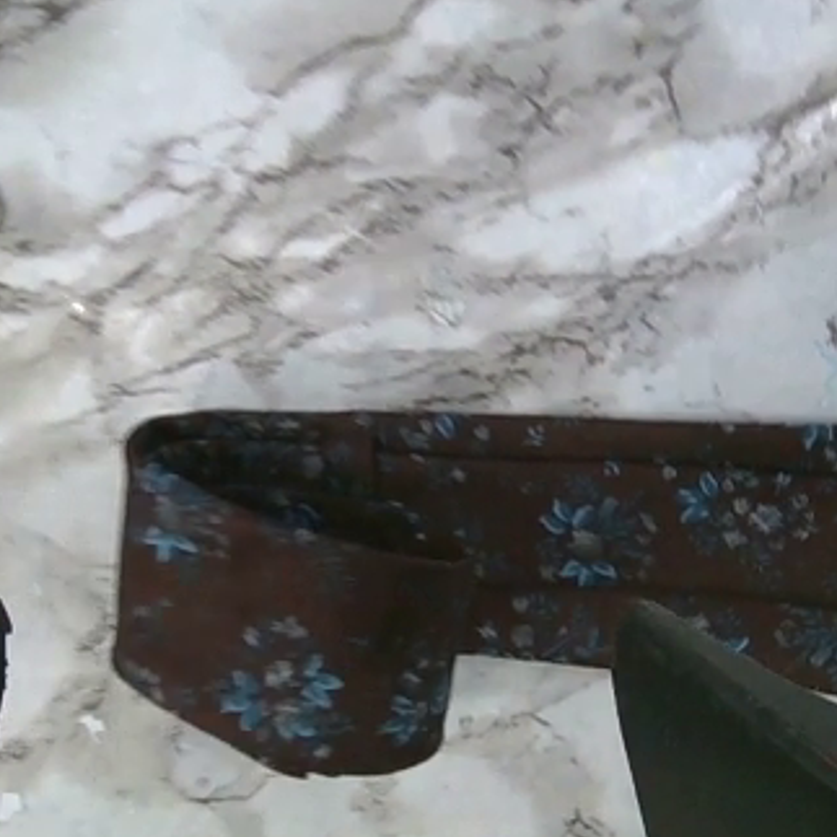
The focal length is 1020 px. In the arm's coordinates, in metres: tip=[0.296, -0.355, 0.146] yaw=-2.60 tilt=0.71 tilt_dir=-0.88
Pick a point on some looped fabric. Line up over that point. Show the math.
Looped fabric: at (312, 558)
Going straight down, the gripper lands at: (387, 489)
Error right in the image ≈ -0.011 m
Error up in the image ≈ -0.006 m
Image right, in the arm's axes = (cos(yaw), sin(yaw)) = (cos(-2.60), sin(-2.60)) = (-0.857, -0.516)
Image up, in the arm's axes = (-sin(yaw), cos(yaw)) = (0.516, -0.857)
Move = error right × image right + error up × image up = -0.011 × (-0.857, -0.516) + (-0.006) × (0.516, -0.857) = (0.006, 0.011) m
Target = tip + move = (0.296, -0.355) + (0.006, 0.011) = (0.302, -0.344) m
Length of the move = √(0.006² + 0.011²) = 0.013 m
Lined up to begin with (within 0.02 m)? 0.013 < 0.02, so yes
